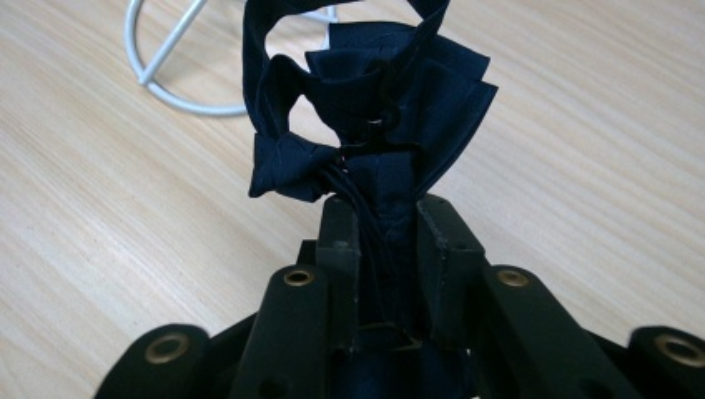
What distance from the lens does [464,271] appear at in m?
0.072

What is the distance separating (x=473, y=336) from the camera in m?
0.071

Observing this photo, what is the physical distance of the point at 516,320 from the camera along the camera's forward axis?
0.187 ft

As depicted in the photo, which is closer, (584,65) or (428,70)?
(428,70)

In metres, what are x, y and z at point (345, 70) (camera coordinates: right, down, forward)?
(-0.002, -0.035, 0.098)

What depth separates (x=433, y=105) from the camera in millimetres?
97

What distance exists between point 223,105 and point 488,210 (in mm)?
168

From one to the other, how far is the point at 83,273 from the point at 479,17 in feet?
0.921

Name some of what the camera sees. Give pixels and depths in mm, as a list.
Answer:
- fabric (391, 92): 94 mm

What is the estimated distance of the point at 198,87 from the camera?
0.223 meters

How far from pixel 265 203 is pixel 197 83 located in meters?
0.090

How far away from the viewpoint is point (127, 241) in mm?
200

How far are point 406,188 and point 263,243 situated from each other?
126 millimetres

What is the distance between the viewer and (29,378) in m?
0.183

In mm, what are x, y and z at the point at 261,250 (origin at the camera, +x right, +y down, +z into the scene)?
(-49, 28, 198)

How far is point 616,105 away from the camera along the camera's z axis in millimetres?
217

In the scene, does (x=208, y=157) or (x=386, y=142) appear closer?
(x=386, y=142)
